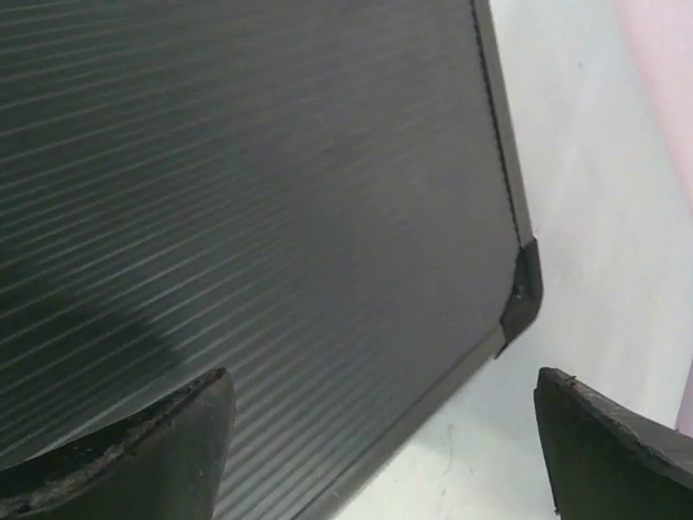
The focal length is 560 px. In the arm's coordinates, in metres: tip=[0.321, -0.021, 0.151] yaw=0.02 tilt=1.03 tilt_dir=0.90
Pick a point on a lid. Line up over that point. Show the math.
Lid: pixel (161, 195)
Where the gripper would land: (283, 353)
Offset right in the image ≈ -0.038 m
Offset up in the image ≈ 0.049 m
Image right, in the arm's axes = (cos(yaw), sin(yaw)) = (cos(0.02), sin(0.02)) = (1.000, 0.020)
Image up, in the arm's axes = (-sin(yaw), cos(yaw)) = (-0.020, 1.000)
Move = offset right × image right + offset up × image up = -0.038 × (1.000, 0.020) + 0.049 × (-0.020, 1.000) = (-0.039, 0.048) m
Target = tip + move = (0.321, -0.021) + (-0.039, 0.048) = (0.282, 0.027) m
Length of the move = √((-0.039)² + 0.048²) = 0.062 m
Lined up before the move (within 0.02 m)? 0.062 ≥ 0.02, so no
